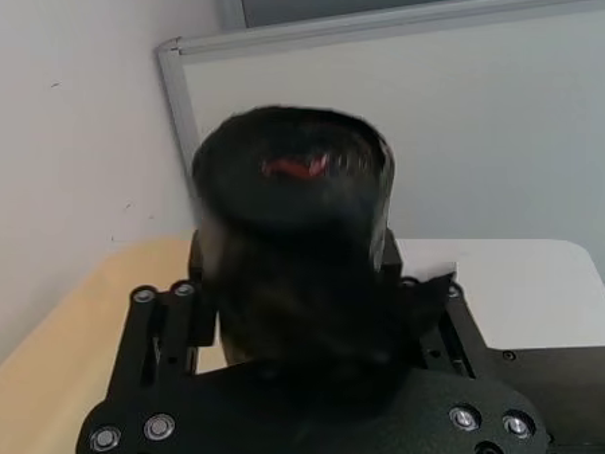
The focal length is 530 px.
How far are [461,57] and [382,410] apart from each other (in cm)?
67.0

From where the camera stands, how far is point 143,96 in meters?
0.68

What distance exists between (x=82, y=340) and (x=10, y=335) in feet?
0.21

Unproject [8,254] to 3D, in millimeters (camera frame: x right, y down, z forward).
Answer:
(-264, 25, 467)

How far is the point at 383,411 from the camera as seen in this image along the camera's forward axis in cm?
11.1

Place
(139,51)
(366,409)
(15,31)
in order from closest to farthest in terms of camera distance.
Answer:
1. (366,409)
2. (15,31)
3. (139,51)

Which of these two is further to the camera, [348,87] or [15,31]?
[348,87]

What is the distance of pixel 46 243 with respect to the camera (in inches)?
20.19

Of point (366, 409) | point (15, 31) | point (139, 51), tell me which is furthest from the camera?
point (139, 51)

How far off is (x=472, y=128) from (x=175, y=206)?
1.458 feet

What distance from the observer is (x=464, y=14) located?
0.67m

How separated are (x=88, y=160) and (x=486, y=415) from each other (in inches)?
21.49

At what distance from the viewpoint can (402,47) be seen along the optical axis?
2.296 ft

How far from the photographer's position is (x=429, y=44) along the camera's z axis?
0.69m

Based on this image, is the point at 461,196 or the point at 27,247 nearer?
the point at 27,247

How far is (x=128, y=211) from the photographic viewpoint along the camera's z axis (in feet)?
2.16

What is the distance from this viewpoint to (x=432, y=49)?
0.70m

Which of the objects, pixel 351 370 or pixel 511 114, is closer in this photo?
pixel 351 370

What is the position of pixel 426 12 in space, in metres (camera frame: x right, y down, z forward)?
(0.161, -0.277, 0.673)

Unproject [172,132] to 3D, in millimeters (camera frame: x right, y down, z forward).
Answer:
(-193, -141, 778)

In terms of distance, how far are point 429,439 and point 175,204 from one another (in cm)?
72.4

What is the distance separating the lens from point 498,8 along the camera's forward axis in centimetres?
66.1

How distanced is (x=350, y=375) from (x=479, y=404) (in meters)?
0.03
